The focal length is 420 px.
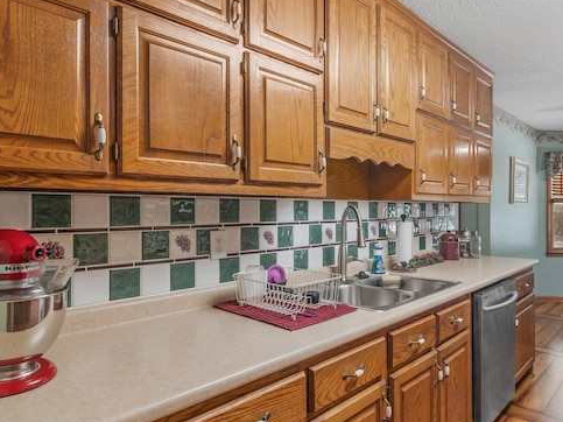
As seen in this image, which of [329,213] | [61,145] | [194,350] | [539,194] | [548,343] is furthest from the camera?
[539,194]

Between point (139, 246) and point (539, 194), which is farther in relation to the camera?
point (539, 194)

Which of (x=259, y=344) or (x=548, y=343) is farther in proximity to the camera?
(x=548, y=343)

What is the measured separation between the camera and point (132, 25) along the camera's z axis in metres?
1.08

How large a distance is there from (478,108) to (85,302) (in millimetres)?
2746

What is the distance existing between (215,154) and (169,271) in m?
0.52

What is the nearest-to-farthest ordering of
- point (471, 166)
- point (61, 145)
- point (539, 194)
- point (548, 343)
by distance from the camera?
point (61, 145)
point (471, 166)
point (548, 343)
point (539, 194)

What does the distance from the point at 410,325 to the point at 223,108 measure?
1.10 m

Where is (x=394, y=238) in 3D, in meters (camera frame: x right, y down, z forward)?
(0.73, 0.18, 2.78)

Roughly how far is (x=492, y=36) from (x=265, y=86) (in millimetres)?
1877

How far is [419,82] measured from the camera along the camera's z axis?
2.29m

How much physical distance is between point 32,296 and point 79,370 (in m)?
0.26

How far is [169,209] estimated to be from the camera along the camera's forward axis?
1545 mm

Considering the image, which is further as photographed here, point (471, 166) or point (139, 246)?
point (471, 166)

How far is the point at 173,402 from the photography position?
0.87 metres

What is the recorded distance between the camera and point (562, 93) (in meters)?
3.92

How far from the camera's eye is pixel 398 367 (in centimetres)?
161

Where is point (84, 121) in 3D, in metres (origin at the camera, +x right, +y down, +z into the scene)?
(-0.48, -0.22, 1.00)

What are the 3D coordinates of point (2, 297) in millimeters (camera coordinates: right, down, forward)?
(-560, 175, 819)

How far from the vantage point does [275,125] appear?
4.83 feet

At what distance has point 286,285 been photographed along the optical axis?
5.81 feet

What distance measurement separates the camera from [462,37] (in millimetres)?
2620

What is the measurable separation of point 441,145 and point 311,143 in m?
1.21
